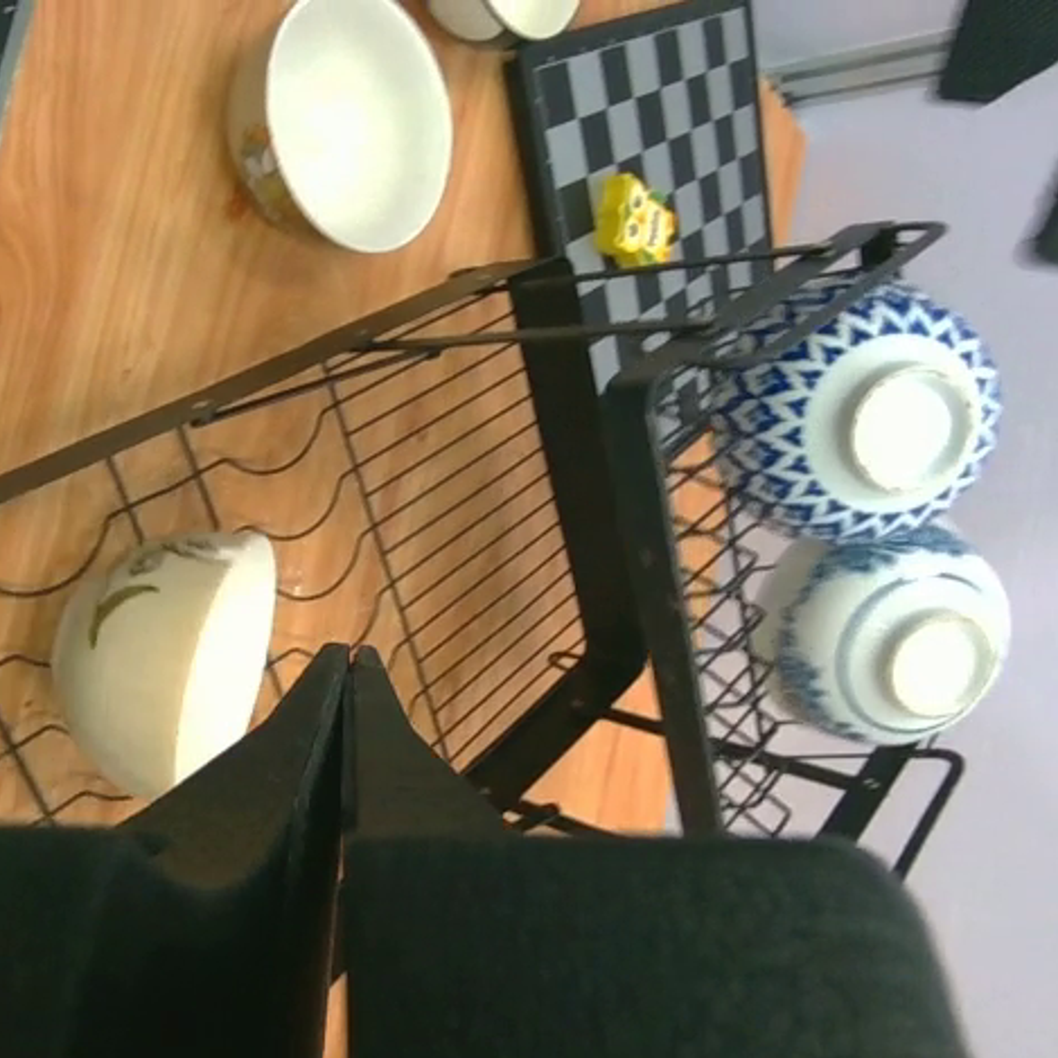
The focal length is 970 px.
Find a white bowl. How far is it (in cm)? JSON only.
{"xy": [159, 659], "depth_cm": 34.9}
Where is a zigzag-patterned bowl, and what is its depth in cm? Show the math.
Location: (856, 422)
Opposite edges: (737, 497), (988, 355)
Size in pixels = √((988 − 737)² + (497 − 355)²) = 288 px
Real size ≈ 11.5 cm
Distance from the camera = focal length × real size ÷ size in pixels = 970 × 11.5 ÷ 288 = 38.7 cm
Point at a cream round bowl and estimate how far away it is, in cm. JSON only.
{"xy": [337, 100], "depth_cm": 47.9}
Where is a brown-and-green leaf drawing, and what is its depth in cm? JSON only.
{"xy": [138, 587], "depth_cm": 36.2}
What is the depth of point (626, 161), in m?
0.663
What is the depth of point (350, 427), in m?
0.538
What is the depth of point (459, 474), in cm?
61.0
